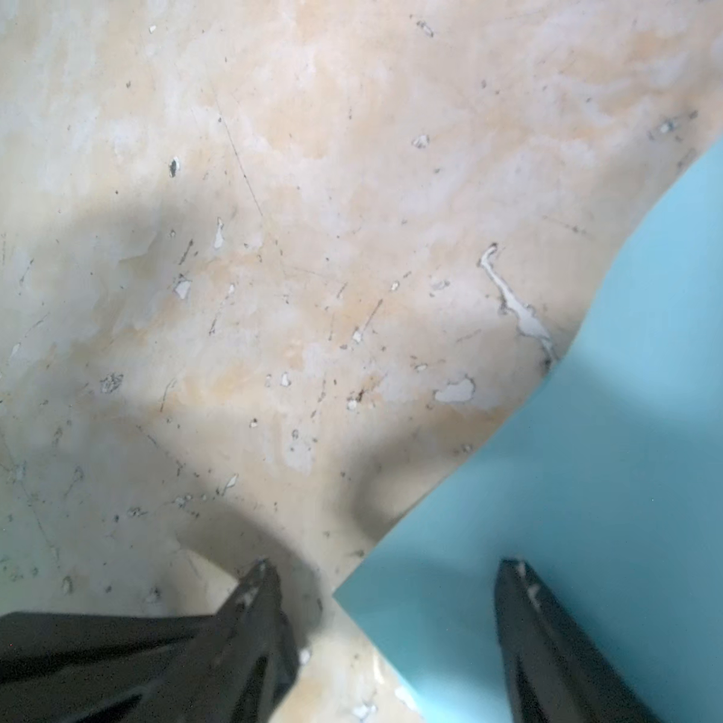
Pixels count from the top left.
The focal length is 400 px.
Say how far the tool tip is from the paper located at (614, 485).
approx. 5.5 cm
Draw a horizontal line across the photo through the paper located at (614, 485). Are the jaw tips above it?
no
